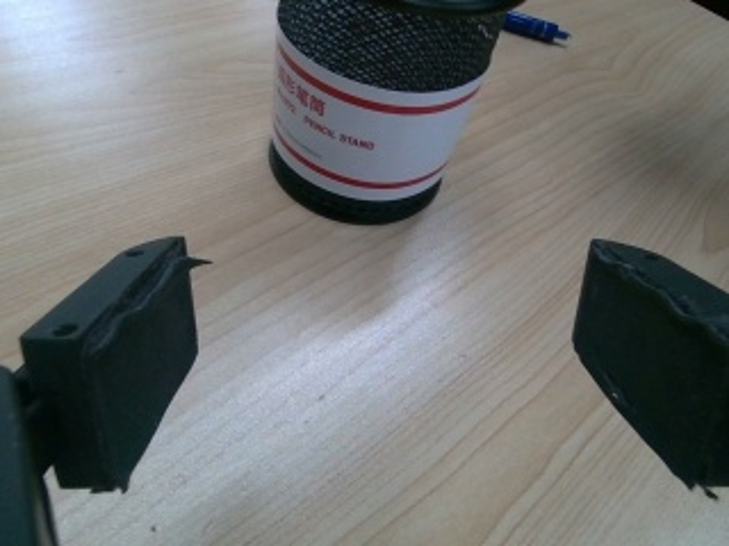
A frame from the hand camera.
[INFO] depth to the surface at (659, 233): 0.25 meters
[INFO] camera-to-surface at (399, 92) distance: 0.17 meters
[INFO] depth at the surface at (431, 158): 0.20 meters
[INFO] the surface at (659, 233) to the surface at (156, 442) dist: 0.24 meters
[INFO] distance from the surface at (74, 474) to the surface at (431, 158): 0.16 meters
[INFO] closer to viewer the surface at (584, 490) vs the surface at (74, 474): the surface at (74, 474)
[INFO] farther item, the surface at (192, 85) vs the surface at (156, 442): the surface at (192, 85)
